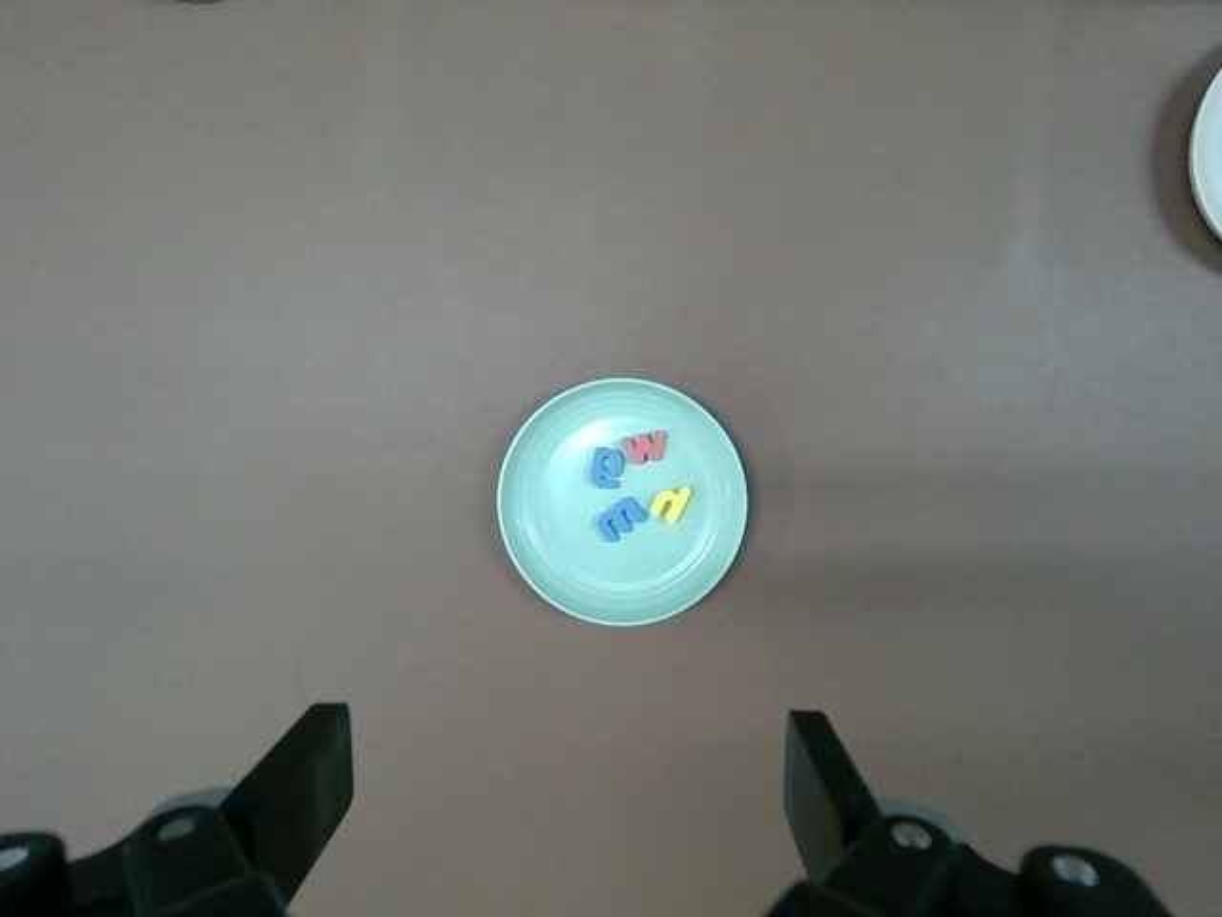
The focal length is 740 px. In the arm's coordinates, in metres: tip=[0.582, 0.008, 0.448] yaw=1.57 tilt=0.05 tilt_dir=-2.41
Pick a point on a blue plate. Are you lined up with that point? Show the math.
Blue plate: at (621, 491)
Spot straight below the gripper: (625, 515)
Error right in the picture: about -0.003 m
Error up in the picture: about 0.019 m
Picture right, in the arm's axes = (cos(yaw), sin(yaw)) = (cos(1.57), sin(1.57)) = (0.001, 1.000)
Picture up, in the arm's axes = (-sin(yaw), cos(yaw)) = (-1.000, 0.001)
Move = error right * picture right + error up * picture up = -0.003 * (0.001, 1.000) + 0.019 * (-1.000, 0.001) = (-0.019, -0.003) m
Goal = tip + move = (0.582, 0.008) + (-0.019, -0.003) = (0.563, 0.005) m
Length of the move = sqrt((-0.019)^2 + (-0.003)^2) = 0.019 m
Lined up (within 0.02 m)? 0.019 < 0.02, so yes
